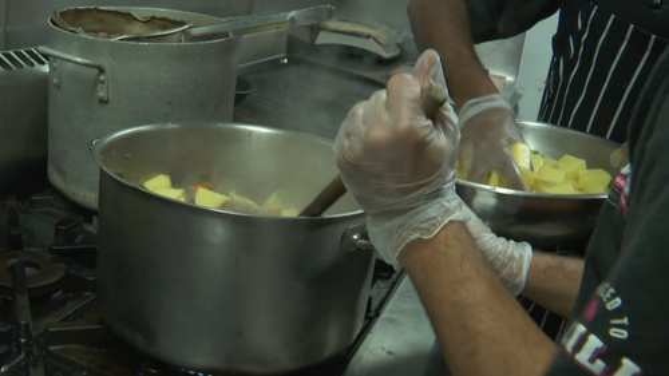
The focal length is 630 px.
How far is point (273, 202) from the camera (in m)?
1.09
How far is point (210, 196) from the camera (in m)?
0.99
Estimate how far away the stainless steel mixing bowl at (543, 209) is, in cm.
96.8
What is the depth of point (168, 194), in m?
0.98
